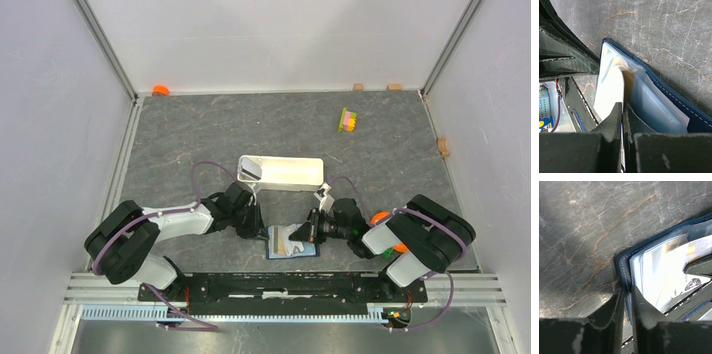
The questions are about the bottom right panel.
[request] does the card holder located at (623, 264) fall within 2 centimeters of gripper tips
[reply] No.
